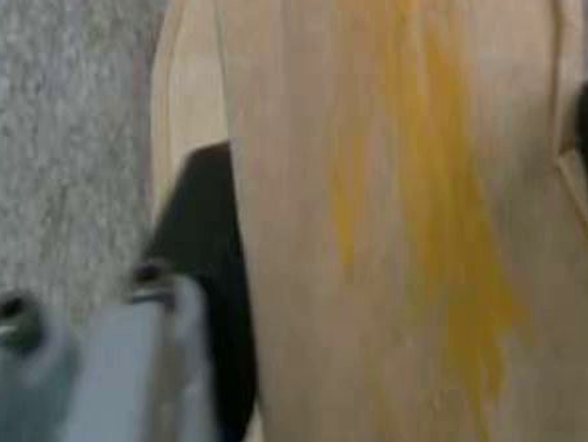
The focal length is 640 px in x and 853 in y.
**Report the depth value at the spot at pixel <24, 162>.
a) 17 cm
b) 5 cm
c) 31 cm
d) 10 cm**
a

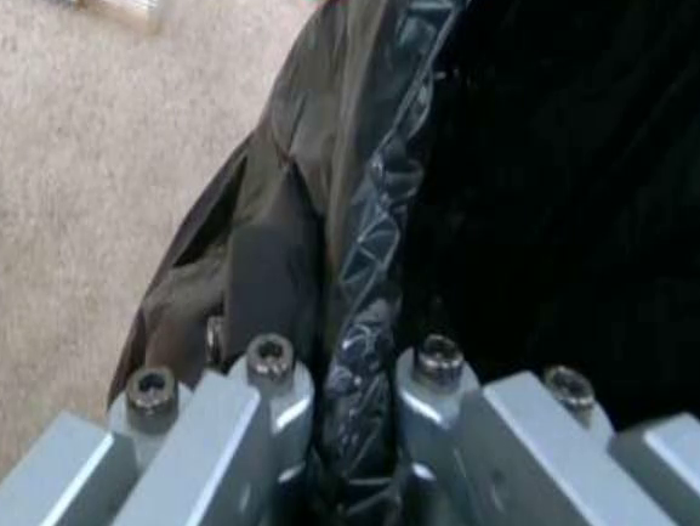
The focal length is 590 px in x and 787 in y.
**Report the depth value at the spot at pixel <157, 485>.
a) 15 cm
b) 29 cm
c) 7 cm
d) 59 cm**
c

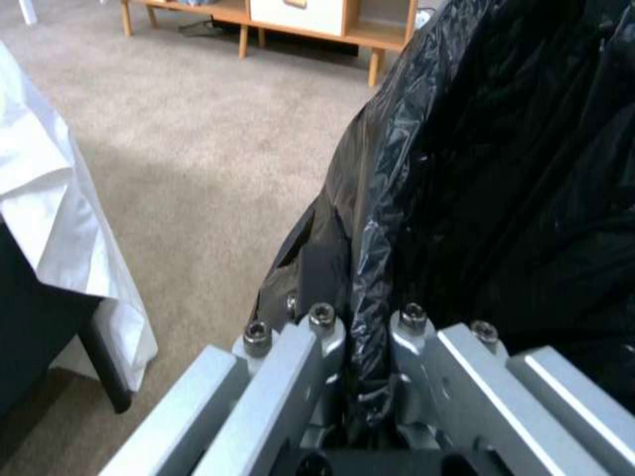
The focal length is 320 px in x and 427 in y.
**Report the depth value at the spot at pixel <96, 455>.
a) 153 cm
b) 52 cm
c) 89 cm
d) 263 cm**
b

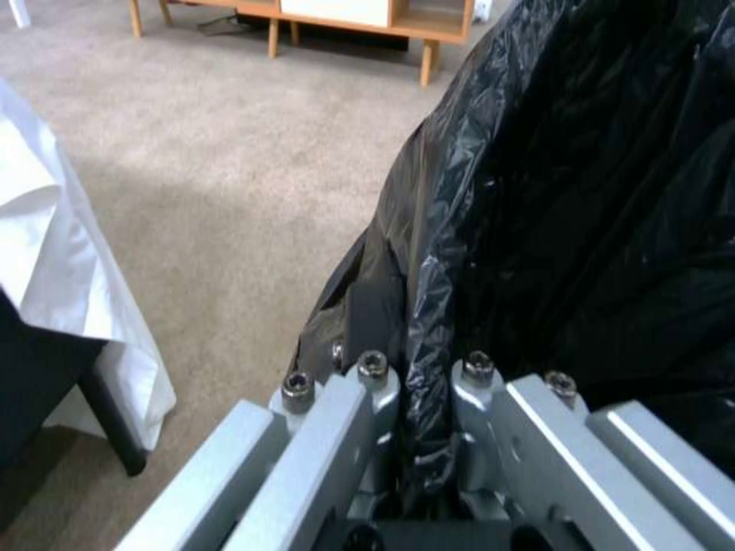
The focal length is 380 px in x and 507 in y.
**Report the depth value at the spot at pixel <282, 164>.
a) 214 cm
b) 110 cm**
b

